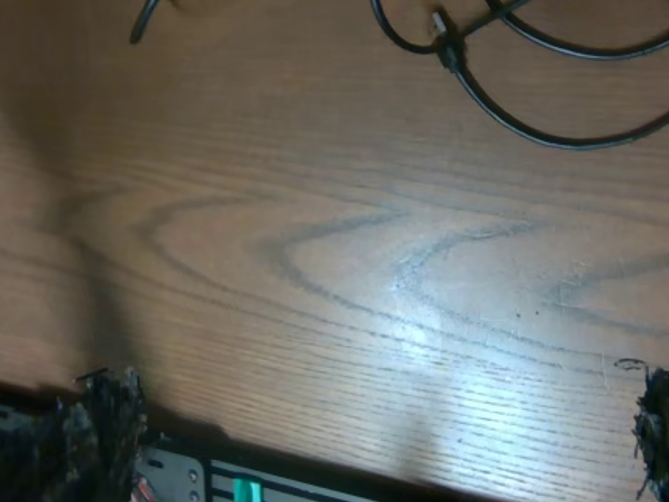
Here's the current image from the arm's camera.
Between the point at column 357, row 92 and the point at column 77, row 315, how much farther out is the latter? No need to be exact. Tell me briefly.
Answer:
13cm behind.
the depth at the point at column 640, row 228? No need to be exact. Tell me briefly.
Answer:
Depth: 28cm.
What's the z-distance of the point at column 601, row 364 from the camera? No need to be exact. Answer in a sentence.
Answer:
The point at column 601, row 364 sits about 30cm away.
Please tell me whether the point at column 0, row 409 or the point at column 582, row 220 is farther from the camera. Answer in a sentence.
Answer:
The point at column 0, row 409 is farther.
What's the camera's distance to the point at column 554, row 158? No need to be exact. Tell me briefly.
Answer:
About 29cm from the camera.
